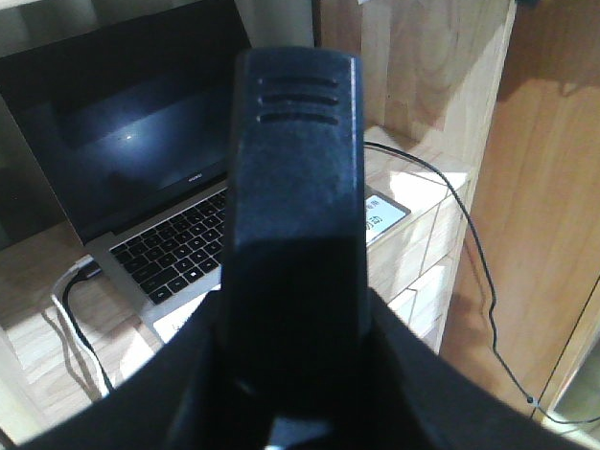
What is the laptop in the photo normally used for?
computing and typing

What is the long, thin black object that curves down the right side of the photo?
a cable

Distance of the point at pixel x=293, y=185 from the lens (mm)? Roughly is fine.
89

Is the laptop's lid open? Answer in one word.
Yes

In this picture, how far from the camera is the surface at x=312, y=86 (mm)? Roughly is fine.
95

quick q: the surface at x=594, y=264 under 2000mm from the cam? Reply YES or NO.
YES

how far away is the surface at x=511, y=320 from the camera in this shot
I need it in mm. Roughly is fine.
891

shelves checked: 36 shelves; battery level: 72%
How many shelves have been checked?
36 shelves

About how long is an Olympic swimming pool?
An Olympic swimming pool is 50 metres long.

